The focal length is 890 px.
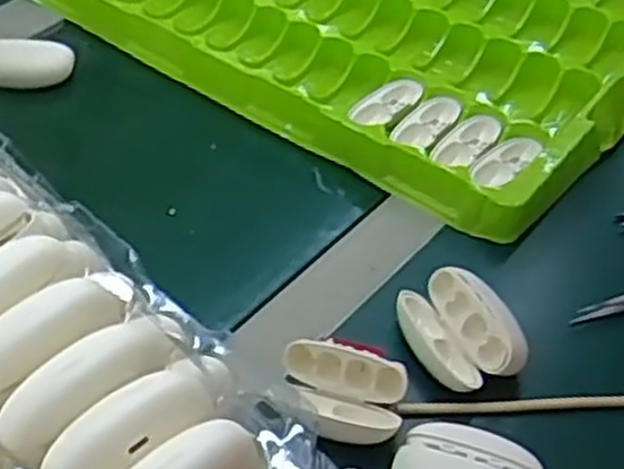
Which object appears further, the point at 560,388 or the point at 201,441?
the point at 560,388

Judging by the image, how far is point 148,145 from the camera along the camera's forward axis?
60.4cm

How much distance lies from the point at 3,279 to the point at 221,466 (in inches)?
5.17

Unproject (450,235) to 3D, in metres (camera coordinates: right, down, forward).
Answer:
(0.085, 0.001, 0.541)

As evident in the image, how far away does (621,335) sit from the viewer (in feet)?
1.628

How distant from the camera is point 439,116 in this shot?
1.940ft

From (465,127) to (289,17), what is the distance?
0.170m

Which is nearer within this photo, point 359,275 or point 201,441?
point 201,441

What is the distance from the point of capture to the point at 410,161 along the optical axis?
55.1 centimetres

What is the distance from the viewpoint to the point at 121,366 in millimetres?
341

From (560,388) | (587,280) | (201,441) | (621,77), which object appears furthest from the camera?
(621,77)

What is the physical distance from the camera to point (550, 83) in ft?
2.080

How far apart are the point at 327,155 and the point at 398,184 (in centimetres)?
5.7

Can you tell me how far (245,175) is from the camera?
0.592 meters

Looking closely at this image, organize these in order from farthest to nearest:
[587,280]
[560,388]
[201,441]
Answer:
[587,280] > [560,388] > [201,441]

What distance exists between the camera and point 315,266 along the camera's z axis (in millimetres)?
524

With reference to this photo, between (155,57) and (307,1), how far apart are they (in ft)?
0.467

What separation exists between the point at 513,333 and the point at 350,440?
10.4 centimetres

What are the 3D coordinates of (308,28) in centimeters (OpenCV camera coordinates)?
(-0.2, -15.1, 65.8)

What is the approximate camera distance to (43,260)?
1.264 ft

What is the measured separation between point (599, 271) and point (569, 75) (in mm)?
165

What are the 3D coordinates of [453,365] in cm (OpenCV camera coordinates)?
(7.3, 6.8, 46.0)

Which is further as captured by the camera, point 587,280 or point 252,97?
point 252,97
